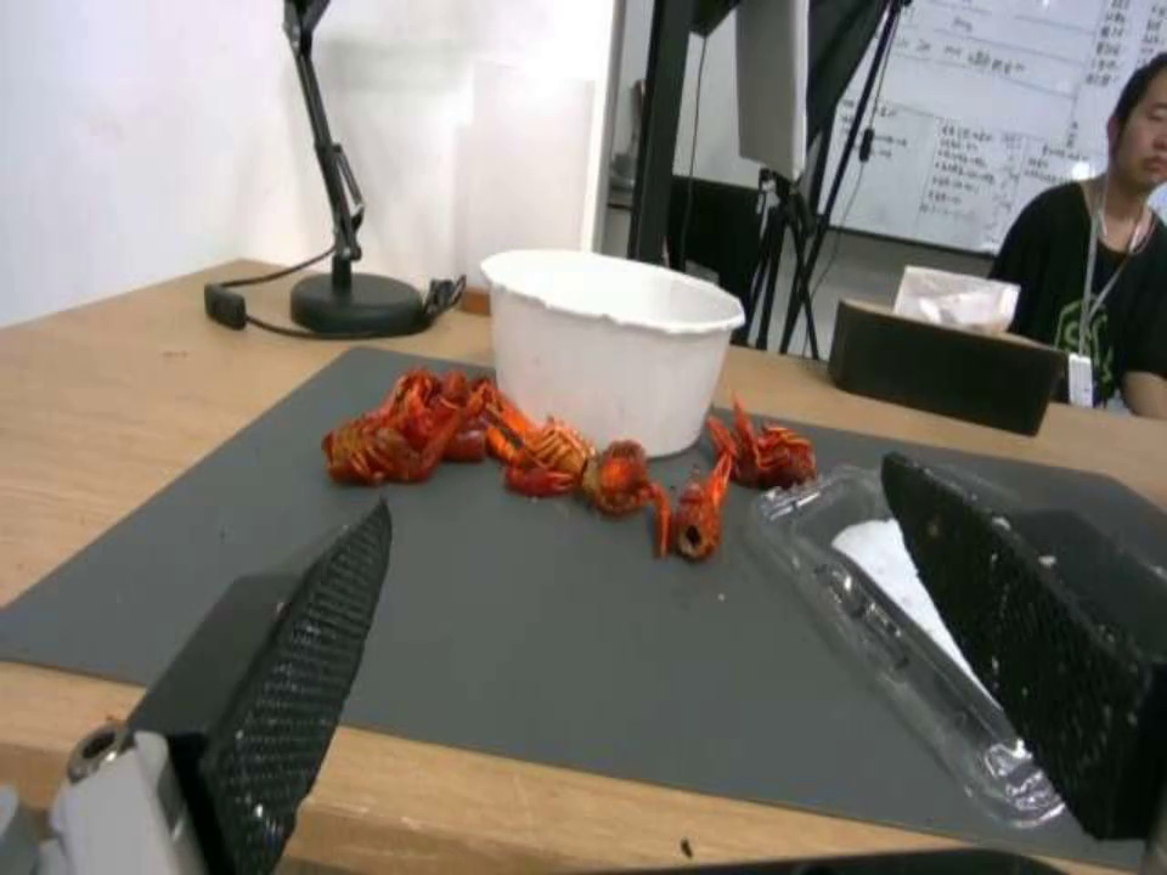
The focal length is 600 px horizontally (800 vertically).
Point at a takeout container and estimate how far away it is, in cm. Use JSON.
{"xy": [609, 344], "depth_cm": 42.7}
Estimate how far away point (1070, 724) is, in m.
0.076
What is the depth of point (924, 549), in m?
0.109
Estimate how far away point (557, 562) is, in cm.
34.7
